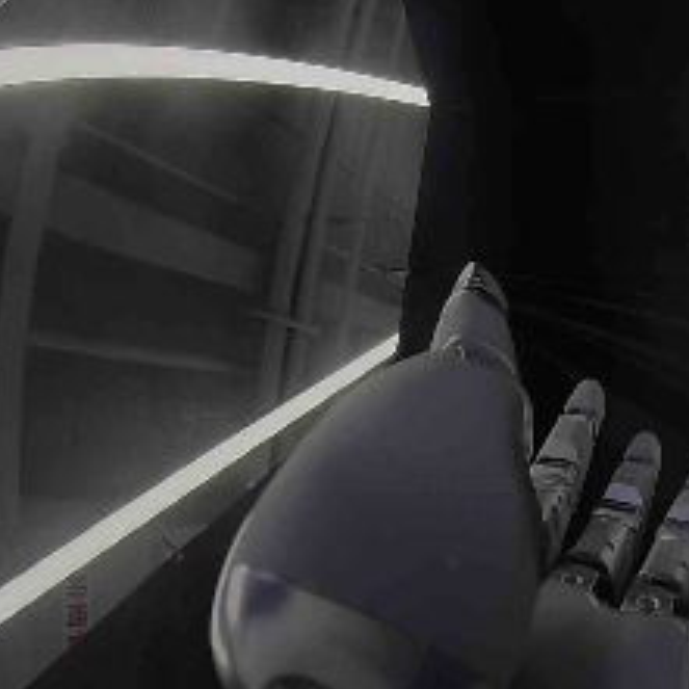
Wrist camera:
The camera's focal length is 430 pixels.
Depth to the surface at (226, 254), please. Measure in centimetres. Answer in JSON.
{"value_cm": 258.6}
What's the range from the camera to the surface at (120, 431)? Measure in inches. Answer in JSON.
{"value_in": 91.9}
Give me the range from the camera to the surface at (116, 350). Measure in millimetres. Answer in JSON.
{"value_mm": 2245}
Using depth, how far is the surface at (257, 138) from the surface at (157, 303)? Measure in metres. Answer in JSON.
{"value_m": 0.969}
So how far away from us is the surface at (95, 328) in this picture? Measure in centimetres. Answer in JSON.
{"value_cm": 214.7}
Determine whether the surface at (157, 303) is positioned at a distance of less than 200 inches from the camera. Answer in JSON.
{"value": true}
